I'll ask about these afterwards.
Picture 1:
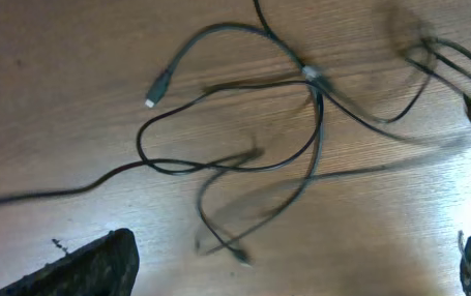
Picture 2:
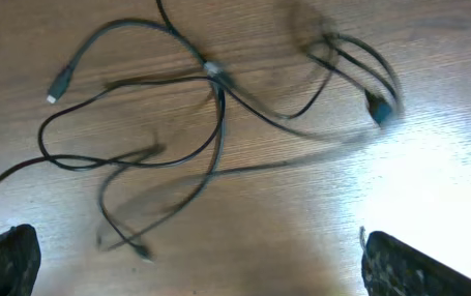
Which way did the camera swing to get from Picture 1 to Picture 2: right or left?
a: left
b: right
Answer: b
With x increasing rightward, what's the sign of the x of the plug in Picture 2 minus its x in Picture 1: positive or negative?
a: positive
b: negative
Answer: b
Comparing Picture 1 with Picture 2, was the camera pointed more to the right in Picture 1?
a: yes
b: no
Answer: b
